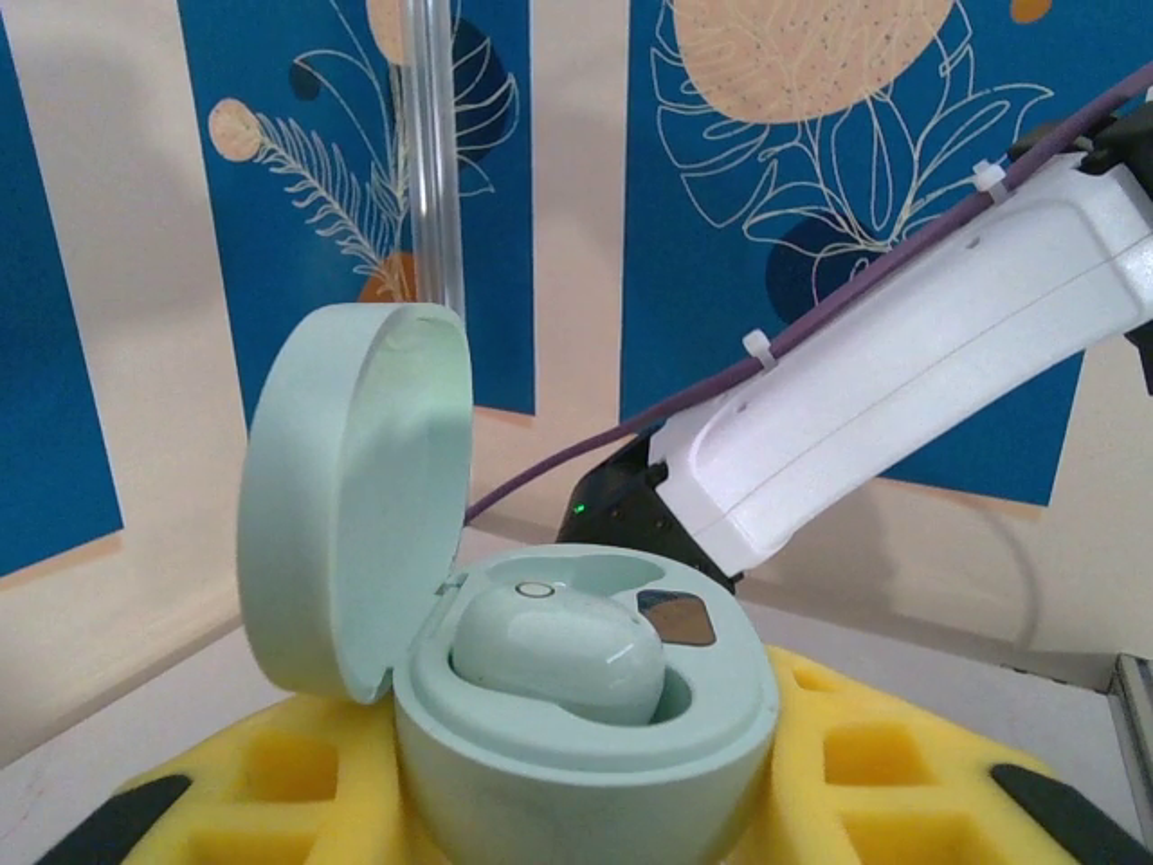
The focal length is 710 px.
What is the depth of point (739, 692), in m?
0.07
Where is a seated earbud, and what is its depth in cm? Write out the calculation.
Pixel: (566, 647)
Endpoints: (462, 618), (663, 678)
Span in the image = sqrt((663 - 462)^2 + (678 - 618)^2) = 210 px
Physical span: about 2.1 cm
Distance from the camera = focal length * physical span / span in the image = 710 * 2.1 / 210 = 7.1 cm
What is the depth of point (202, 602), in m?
0.65
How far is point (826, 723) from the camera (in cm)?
6.9
